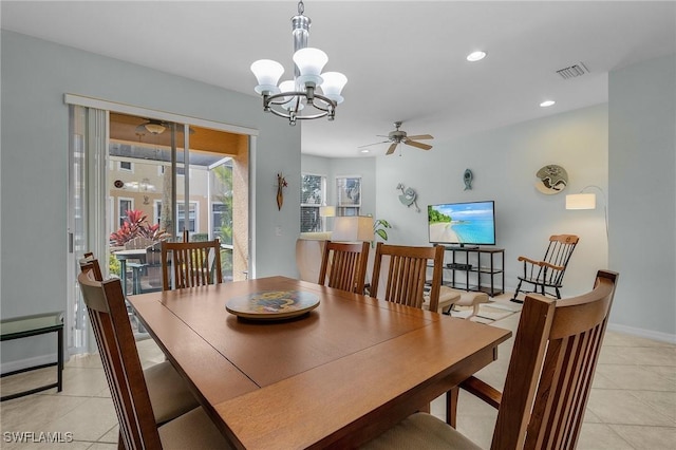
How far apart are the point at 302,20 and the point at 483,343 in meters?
1.97

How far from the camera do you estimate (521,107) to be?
427cm

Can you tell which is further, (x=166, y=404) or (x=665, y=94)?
(x=665, y=94)

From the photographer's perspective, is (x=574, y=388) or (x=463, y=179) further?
(x=463, y=179)

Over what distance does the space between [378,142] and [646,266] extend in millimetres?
4282

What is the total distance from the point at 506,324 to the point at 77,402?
383cm

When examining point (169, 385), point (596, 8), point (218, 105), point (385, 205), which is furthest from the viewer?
point (385, 205)

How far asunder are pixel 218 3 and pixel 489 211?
4.61m

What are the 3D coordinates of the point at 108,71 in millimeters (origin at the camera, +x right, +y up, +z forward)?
(-2113, 1414, 2910)

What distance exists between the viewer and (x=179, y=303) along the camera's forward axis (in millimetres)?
1651

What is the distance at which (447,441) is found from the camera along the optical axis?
3.34ft

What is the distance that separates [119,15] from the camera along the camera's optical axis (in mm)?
2314

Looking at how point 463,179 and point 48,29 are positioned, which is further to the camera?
point 463,179

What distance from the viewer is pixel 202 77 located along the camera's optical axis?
3.34 m

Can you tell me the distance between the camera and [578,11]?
230cm

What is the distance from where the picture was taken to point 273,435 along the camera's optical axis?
25.5 inches

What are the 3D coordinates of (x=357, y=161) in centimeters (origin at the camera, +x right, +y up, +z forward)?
(48, 156, 771)

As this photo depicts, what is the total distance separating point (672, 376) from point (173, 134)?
15.9 ft

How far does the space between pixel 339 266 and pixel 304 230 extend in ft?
18.0

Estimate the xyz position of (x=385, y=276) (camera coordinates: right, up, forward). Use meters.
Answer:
(0.40, -0.44, 2.72)

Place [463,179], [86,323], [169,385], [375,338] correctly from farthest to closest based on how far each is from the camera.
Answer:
1. [463,179]
2. [86,323]
3. [169,385]
4. [375,338]

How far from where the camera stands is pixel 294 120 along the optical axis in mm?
2139

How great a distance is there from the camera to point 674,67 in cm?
293
